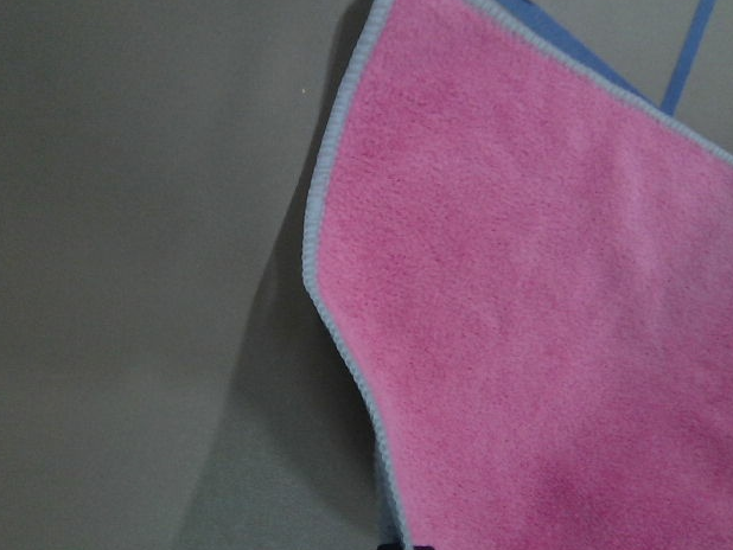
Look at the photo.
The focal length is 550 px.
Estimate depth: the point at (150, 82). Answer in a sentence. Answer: In camera coordinates, the point at (150, 82) has a depth of 17.7 cm.
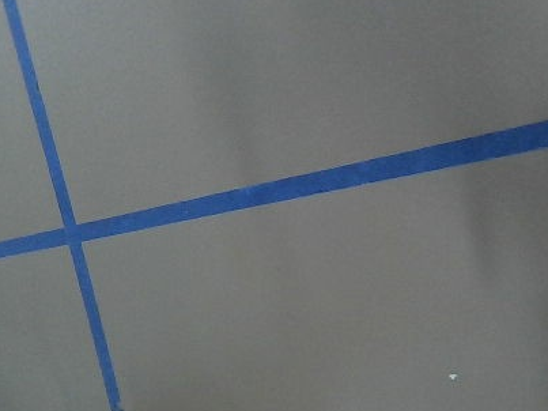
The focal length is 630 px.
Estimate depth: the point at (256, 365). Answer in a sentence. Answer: In camera coordinates, the point at (256, 365) has a depth of 31.7 cm.
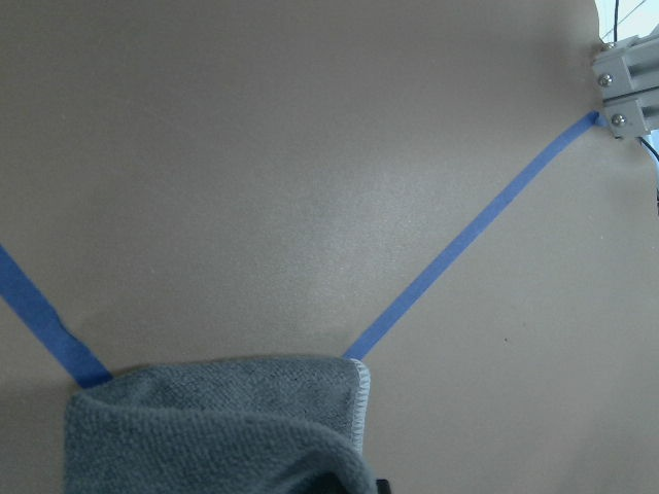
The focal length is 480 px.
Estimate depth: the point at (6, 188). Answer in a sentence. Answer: In camera coordinates, the point at (6, 188) has a depth of 16.4 cm.
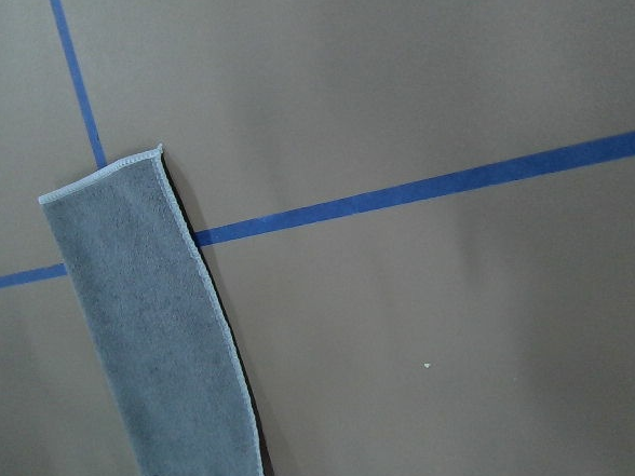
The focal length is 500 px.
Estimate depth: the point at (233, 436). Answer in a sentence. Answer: In camera coordinates, the point at (233, 436) has a depth of 34.7 cm.
